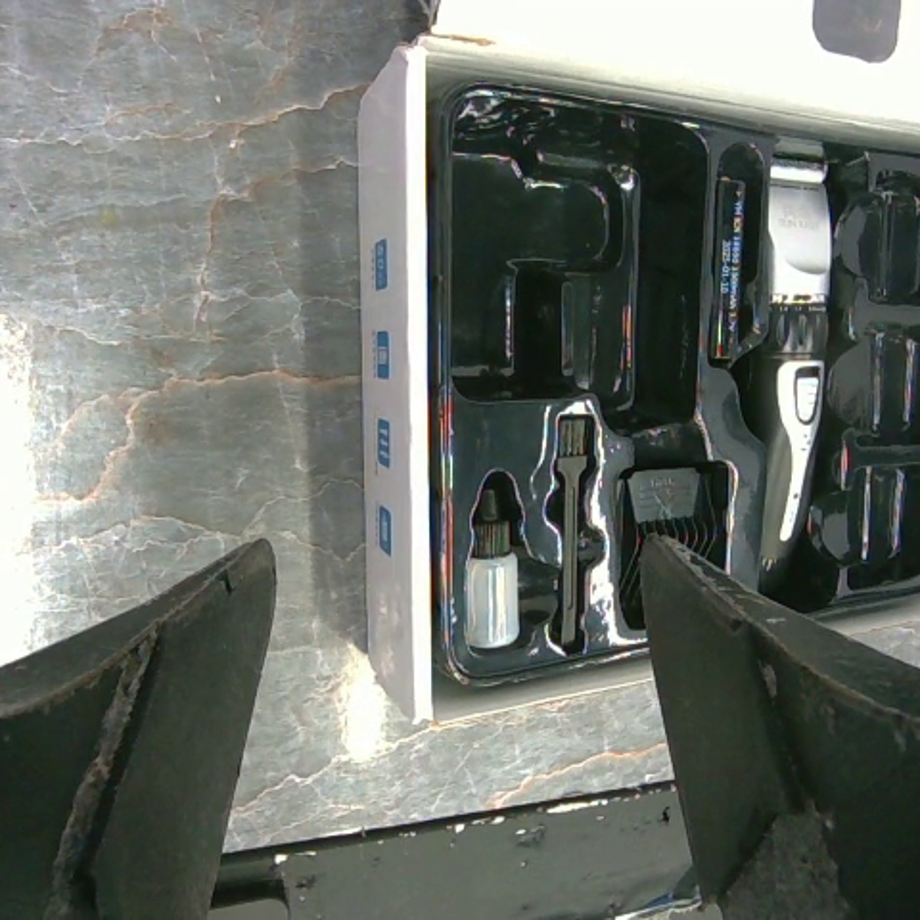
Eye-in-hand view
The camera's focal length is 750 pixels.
Query: In this gripper-camera view, which is closer to the fingertips: the black-and-silver clipper at (784, 393) or the small bottle at (495, 566)?
Result: The small bottle.
Query: Which lateral direction should the end effector move to get clear of the brush at (575, 426)?
Result: Left.
Query: Where is the small bottle at (495, 566) vertically in the frame compared to the brush at (575, 426), up or down?
Result: Down.
